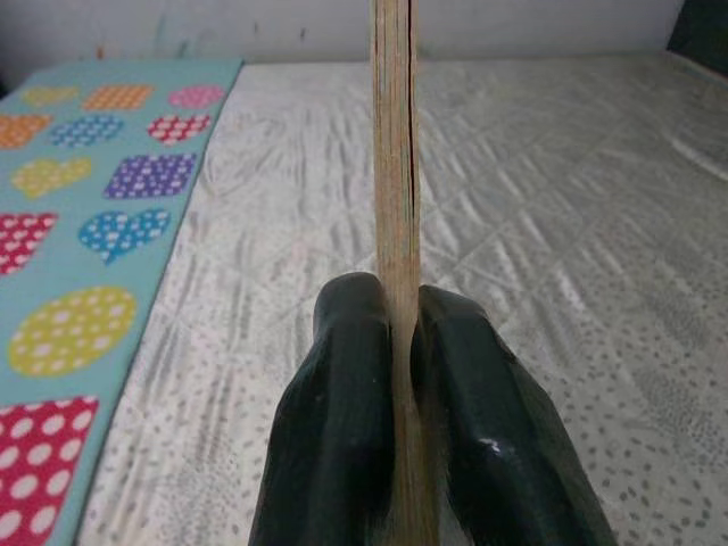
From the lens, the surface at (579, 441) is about 41.5 centimeters away.
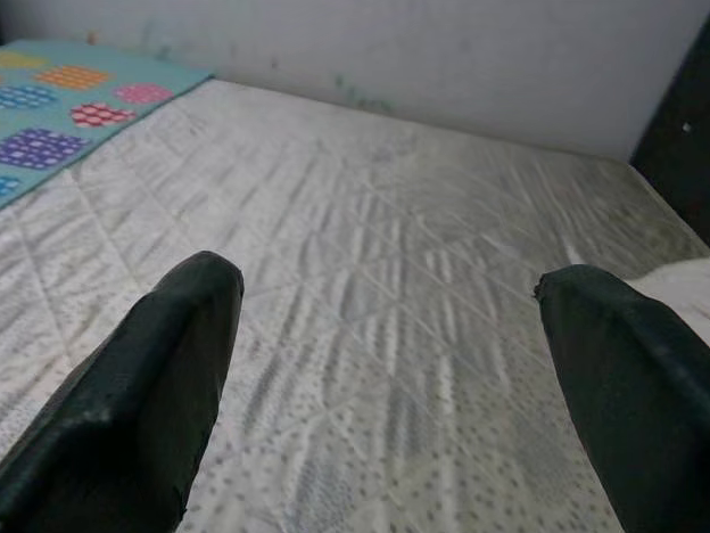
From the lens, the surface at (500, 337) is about 62.4 centimeters away.
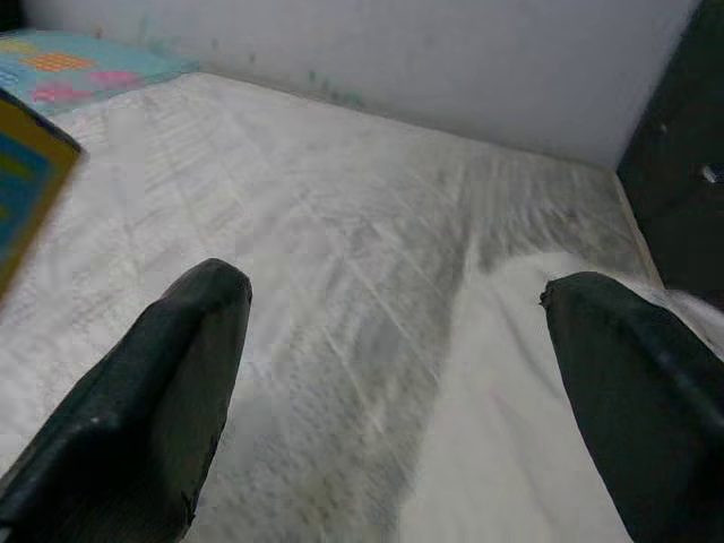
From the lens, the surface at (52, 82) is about 108.5 centimeters away.
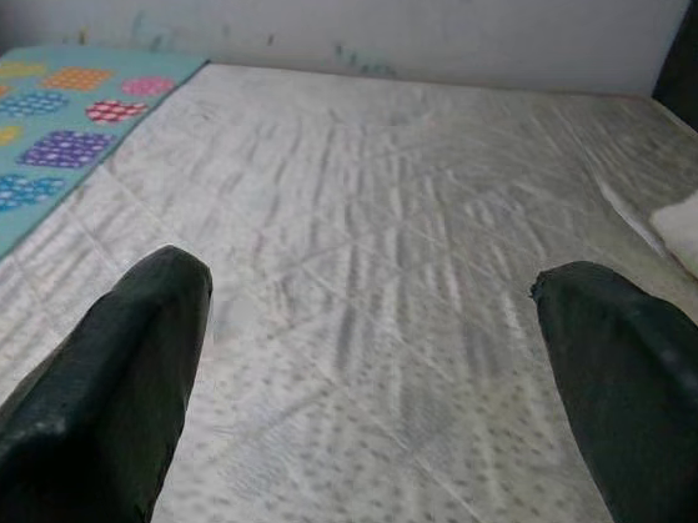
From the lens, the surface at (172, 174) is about 84.2 centimeters away.
